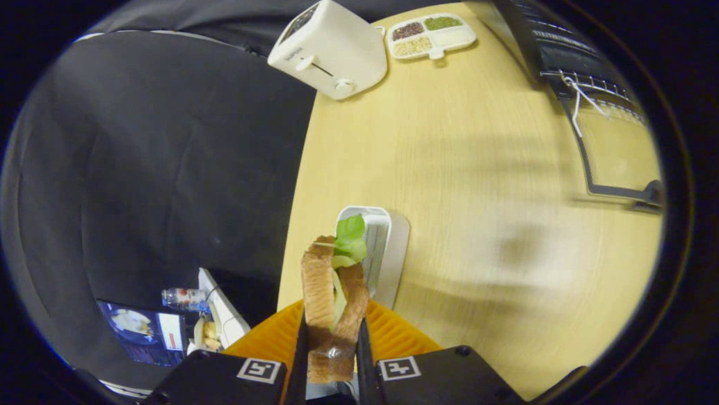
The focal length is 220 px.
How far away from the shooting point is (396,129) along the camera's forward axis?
0.968 ft

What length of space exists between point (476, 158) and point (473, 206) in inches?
2.39

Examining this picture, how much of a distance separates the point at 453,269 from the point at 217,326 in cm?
70.2

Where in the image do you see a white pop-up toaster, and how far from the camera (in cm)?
(330, 49), 23.8 cm

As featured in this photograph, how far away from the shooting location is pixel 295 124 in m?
0.72

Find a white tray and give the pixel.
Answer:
(386,243)

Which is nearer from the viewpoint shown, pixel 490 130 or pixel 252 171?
pixel 490 130

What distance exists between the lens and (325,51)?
241 millimetres

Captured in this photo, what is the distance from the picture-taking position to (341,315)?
105 millimetres

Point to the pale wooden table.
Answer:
(473, 167)

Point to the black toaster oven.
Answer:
(549,42)

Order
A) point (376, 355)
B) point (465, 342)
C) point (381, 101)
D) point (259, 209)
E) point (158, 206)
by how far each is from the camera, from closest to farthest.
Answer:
point (376, 355), point (465, 342), point (381, 101), point (158, 206), point (259, 209)

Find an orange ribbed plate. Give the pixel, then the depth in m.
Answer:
[396,334], 0.092 m

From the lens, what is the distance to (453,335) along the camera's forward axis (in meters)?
0.18

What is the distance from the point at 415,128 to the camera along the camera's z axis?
276mm

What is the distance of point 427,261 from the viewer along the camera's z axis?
0.23m

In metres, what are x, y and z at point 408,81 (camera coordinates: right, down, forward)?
(0.083, -0.219, 0.297)

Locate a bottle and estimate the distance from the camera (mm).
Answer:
(184, 297), 468 mm

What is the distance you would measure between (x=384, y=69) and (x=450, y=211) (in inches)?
10.99

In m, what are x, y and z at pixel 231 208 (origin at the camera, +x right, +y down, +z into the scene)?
(-0.435, 0.019, 0.674)

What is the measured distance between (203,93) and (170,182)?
0.34 metres

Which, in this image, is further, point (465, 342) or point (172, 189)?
point (172, 189)

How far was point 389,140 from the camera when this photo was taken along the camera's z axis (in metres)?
0.30
